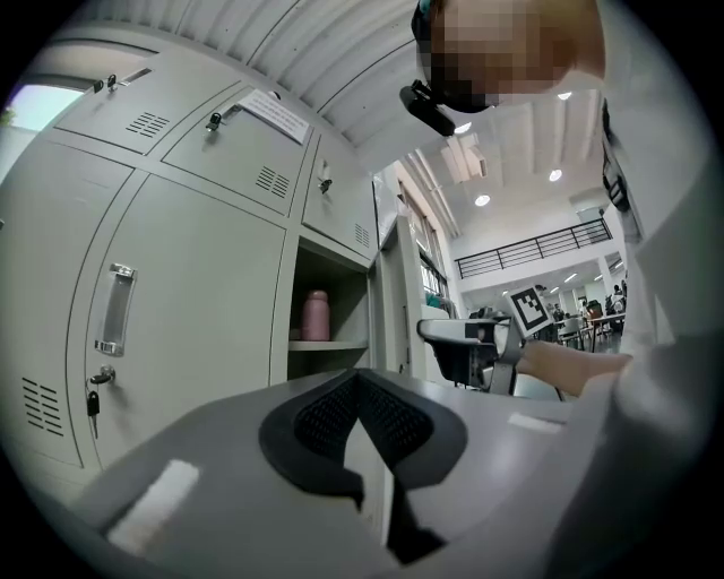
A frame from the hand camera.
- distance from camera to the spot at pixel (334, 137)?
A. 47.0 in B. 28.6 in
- A
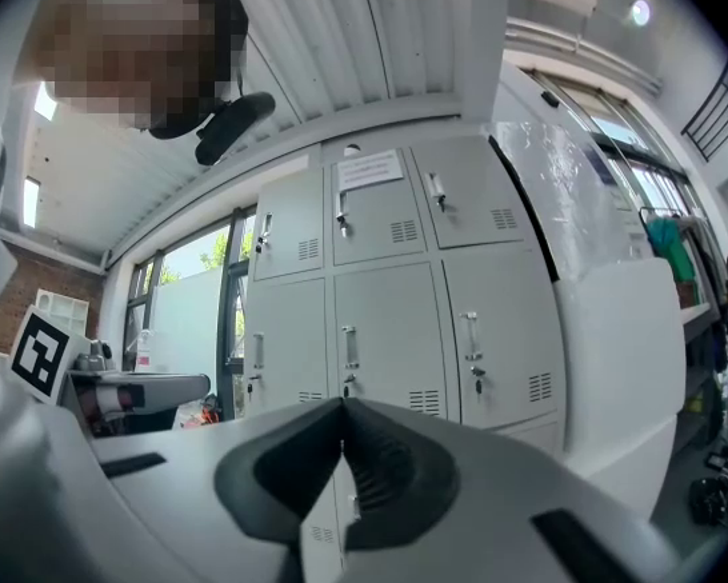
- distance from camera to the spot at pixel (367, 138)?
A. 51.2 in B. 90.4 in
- A
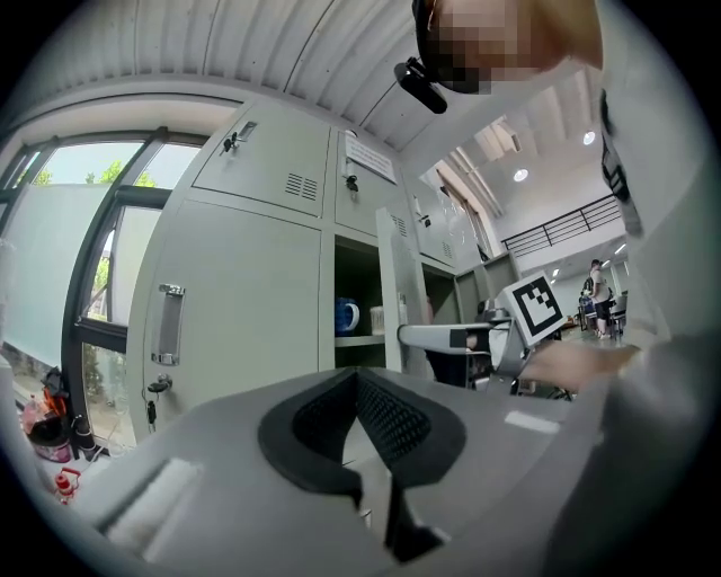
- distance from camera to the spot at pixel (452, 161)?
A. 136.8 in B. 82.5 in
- A
